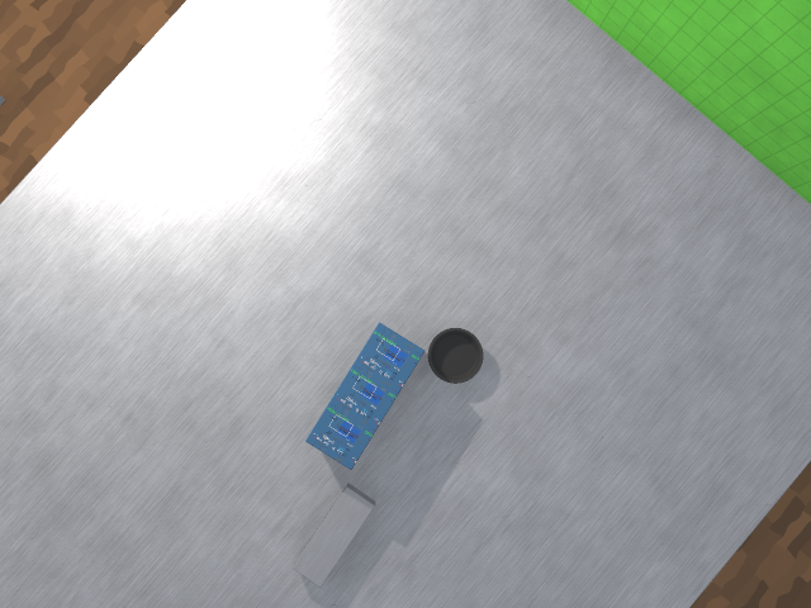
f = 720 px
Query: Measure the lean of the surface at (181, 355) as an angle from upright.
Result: 90 degrees
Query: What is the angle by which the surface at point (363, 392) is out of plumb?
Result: 90 degrees
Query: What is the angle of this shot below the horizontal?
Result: 87 degrees
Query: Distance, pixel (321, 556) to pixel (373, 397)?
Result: 20.5 centimeters
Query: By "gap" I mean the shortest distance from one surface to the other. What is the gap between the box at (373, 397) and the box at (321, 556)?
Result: 2.7 centimeters
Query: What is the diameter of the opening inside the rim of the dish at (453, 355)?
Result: 6.3 centimeters
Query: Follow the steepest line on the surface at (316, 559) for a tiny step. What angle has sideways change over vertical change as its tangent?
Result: 90 degrees
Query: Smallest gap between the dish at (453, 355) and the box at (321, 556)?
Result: 16.9 centimeters
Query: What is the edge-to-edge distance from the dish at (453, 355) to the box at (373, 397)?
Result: 0.5 centimeters
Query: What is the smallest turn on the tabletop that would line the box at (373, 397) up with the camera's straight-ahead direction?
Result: 30 degrees
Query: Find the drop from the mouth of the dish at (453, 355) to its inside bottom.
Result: 1.5 centimeters
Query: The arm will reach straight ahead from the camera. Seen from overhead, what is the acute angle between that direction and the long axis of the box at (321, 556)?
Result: 33 degrees
